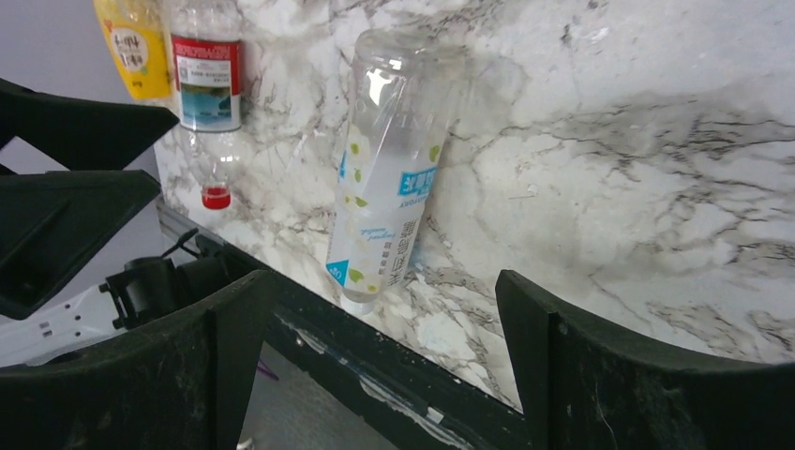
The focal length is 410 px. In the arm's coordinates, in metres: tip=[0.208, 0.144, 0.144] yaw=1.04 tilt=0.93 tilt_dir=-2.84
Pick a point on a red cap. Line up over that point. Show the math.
Red cap: at (217, 197)
Spot straight below the gripper: (545, 209)
Error right in the image ≈ -0.382 m
Error up in the image ≈ -0.047 m (as if seen from straight overhead; perspective puts the point's pixel above the landing spot)
Image right, in the arm's axes = (cos(yaw), sin(yaw)) = (cos(1.04), sin(1.04)) = (0.506, 0.862)
Image up, in the arm's axes = (-sin(yaw), cos(yaw)) = (-0.862, 0.506)
Move = error right × image right + error up × image up = -0.382 × (0.506, 0.862) + (-0.047) × (-0.862, 0.506) = (-0.153, -0.353) m
New position = tip + move = (0.208, 0.144) + (-0.153, -0.353) = (0.055, -0.209) m
Length of the move = √((-0.153)² + (-0.353)²) = 0.385 m
Lined up before the move (within 0.02 m)? 0.385 ≥ 0.02, so no
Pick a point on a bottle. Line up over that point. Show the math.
Bottle: at (407, 69)
Spot straight below the gripper: (545, 209)
Error right in the image ≈ -0.061 m
Error up in the image ≈ 0.078 m
Image right, in the arm's axes = (cos(yaw), sin(yaw)) = (cos(1.04), sin(1.04)) = (0.506, 0.862)
Image up, in the arm's axes = (-sin(yaw), cos(yaw)) = (-0.862, 0.506)
Move = error right × image right + error up × image up = -0.061 × (0.506, 0.862) + 0.078 × (-0.862, 0.506) = (-0.098, -0.013) m
New position = tip + move = (0.208, 0.144) + (-0.098, -0.013) = (0.110, 0.131) m
Length of the move = √((-0.098)² + (-0.013)²) = 0.099 m
Lined up before the move (within 0.02 m)? 0.099 ≥ 0.02, so no
